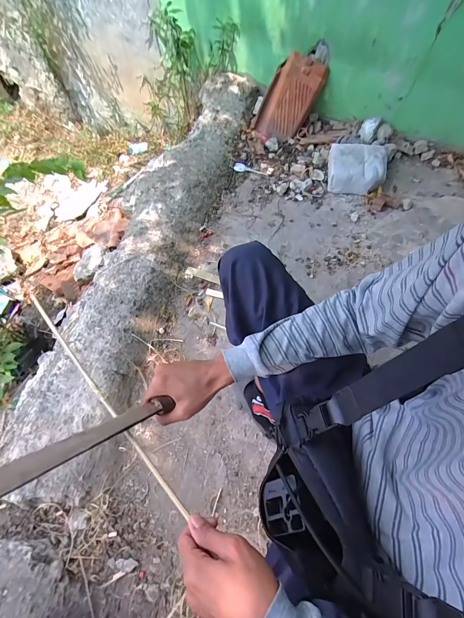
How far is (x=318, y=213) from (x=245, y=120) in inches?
25.94

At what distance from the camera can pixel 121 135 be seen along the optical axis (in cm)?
209.2

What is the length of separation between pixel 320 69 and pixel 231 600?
176.2cm

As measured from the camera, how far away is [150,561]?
748 mm

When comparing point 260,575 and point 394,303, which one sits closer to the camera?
point 260,575

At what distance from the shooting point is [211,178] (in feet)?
4.403

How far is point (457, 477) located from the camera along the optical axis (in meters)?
0.297

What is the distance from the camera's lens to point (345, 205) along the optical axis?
4.334 ft

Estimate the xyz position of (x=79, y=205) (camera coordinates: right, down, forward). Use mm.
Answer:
(-969, -655, 1965)

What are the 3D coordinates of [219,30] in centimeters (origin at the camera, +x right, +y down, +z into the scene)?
(-6.2, -137.0, 152.0)

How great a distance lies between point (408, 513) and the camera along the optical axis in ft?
1.258

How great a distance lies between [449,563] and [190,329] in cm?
84.4

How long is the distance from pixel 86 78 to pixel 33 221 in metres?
1.015

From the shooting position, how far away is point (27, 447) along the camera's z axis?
80.0cm

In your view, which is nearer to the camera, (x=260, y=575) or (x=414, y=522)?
(x=260, y=575)

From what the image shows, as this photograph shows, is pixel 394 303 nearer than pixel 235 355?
Yes

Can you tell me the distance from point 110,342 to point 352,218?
1049 mm

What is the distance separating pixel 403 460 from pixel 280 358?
0.683ft

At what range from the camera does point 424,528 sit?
1.192ft

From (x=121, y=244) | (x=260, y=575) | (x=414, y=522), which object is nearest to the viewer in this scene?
(x=260, y=575)

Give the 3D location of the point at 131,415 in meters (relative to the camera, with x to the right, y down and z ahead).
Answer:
(-0.134, 0.143, 0.416)

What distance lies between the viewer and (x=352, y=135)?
1434 millimetres

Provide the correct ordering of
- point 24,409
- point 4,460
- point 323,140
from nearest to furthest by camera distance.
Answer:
1. point 4,460
2. point 24,409
3. point 323,140
